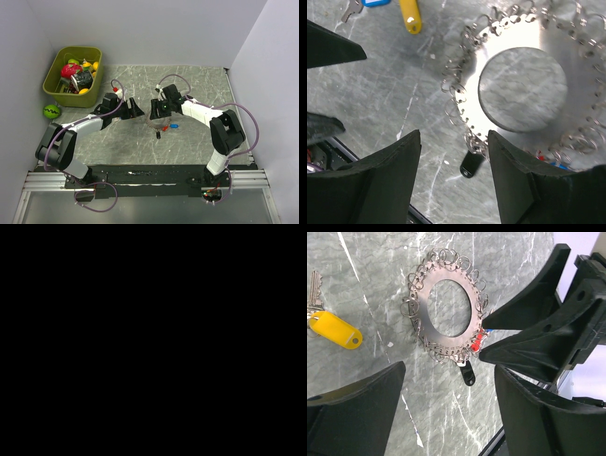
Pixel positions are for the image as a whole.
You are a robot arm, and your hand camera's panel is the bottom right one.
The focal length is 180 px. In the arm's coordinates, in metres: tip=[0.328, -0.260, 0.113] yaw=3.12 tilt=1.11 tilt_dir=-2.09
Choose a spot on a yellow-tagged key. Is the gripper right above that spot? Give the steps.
Yellow-tagged key: pixel (335, 329)
Where the gripper would land: (394, 360)
Offset right in the picture ≈ -0.064 m
Offset up in the picture ≈ 0.033 m
Picture right, in the arm's axes = (cos(yaw), sin(yaw)) = (cos(3.12), sin(3.12)) = (-1.000, 0.022)
Picture up, in the arm's axes = (-sin(yaw), cos(yaw)) = (-0.022, -1.000)
Move = offset right · picture right + offset up · picture up = -0.064 · (-1.000, 0.022) + 0.033 · (-0.022, -1.000) = (0.063, -0.034) m
Goal = tip + move = (0.328, -0.260) + (0.063, -0.034) = (0.391, -0.294) m
Length of the move = √(0.063² + (-0.034)²) = 0.072 m
Lined up (within 0.02 m)? 0.072 ≥ 0.02, so no
